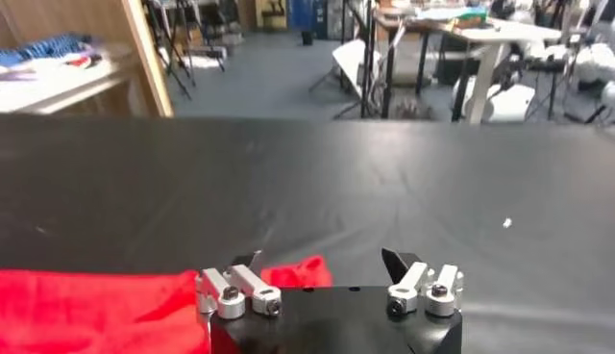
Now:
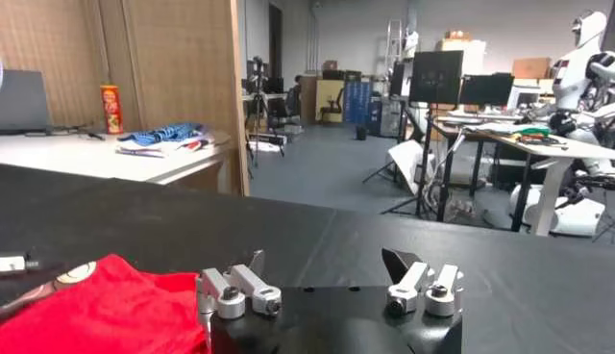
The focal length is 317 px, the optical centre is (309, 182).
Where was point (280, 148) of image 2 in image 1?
[219, 62]
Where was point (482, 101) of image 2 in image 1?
out of view
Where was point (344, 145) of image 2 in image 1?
[290, 53]
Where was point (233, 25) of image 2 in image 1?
out of view
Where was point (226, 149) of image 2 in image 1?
[130, 64]
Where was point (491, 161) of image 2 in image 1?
[437, 56]
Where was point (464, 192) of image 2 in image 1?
[410, 91]
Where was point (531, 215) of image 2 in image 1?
[469, 107]
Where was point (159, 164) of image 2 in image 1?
[35, 89]
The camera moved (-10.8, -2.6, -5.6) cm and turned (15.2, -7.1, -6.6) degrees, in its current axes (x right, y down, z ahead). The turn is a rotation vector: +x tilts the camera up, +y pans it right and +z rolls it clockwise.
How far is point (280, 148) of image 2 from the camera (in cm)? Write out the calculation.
Same point in image 1: (219, 62)
Lens distortion: small
Without the rotation = (219, 62) rotated by (-15.2, 7.1, 6.6) degrees = (273, 146)
Shift in x = 273 − 280 = -7 px, too small to triangulate
Estimated depth ≈ 475.3 cm
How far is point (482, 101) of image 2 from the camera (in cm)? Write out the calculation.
Same point in image 1: out of view, so can't triangulate
Estimated depth ≈ 346.2 cm
